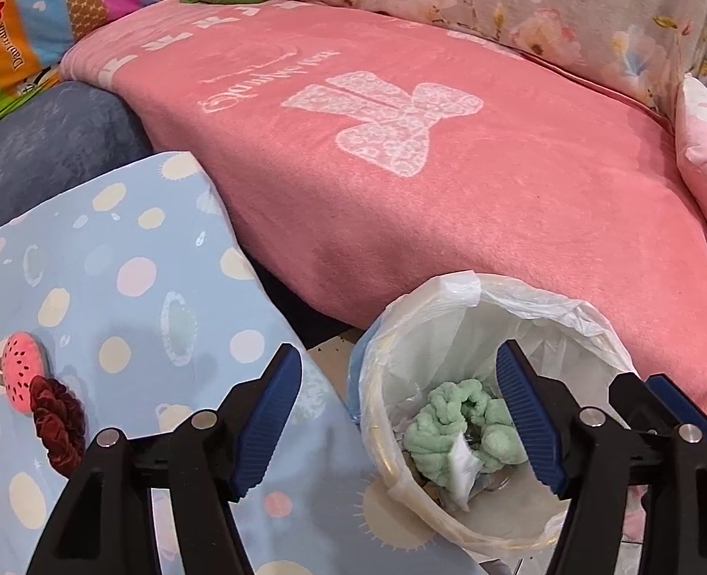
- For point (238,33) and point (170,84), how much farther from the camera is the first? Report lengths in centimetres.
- approximately 14.7 centimeters
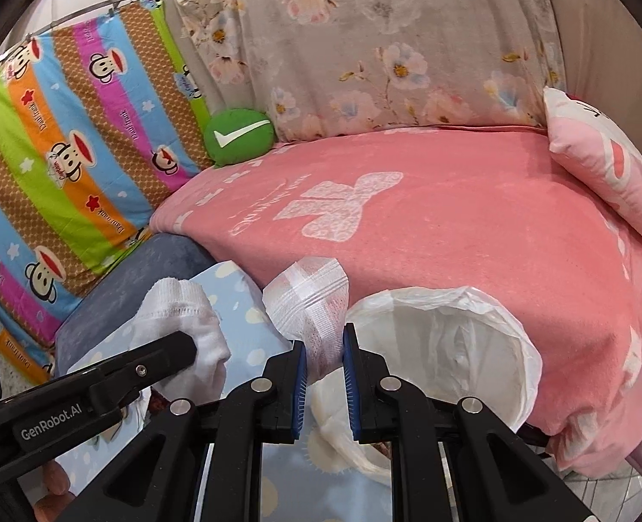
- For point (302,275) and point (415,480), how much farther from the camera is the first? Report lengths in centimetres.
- approximately 8.1 centimeters
